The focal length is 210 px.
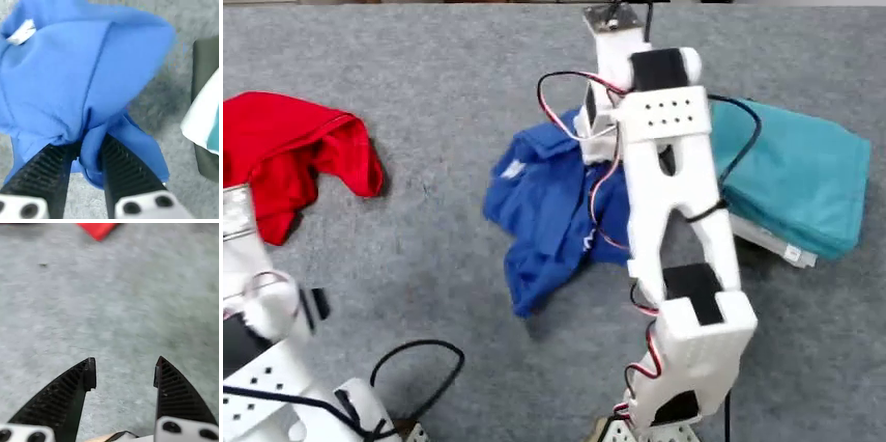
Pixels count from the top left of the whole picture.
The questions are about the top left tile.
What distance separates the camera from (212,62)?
20.7 cm

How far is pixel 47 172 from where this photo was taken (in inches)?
3.70

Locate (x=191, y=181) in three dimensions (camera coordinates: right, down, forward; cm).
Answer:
(10.2, 8.9, 26.4)

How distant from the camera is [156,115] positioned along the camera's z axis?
0.774 feet

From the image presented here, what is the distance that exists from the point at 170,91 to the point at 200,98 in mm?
33

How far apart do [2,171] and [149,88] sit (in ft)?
0.685

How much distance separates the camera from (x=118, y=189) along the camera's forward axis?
0.292 feet

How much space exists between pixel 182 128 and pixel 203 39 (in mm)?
88

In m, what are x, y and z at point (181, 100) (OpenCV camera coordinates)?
(0.079, -0.009, 0.231)

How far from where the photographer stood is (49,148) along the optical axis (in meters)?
0.110

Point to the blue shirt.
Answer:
[71, 77]

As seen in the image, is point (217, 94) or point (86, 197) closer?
point (217, 94)

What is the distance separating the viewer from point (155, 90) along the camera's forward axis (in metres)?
0.227

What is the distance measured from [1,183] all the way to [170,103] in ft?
0.772

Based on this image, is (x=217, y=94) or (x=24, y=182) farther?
(x=217, y=94)

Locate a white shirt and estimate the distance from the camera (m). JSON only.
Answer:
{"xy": [205, 121], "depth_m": 0.198}

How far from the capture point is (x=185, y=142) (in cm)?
24.7

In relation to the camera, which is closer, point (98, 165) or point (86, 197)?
point (98, 165)

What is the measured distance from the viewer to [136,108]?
23.3 cm
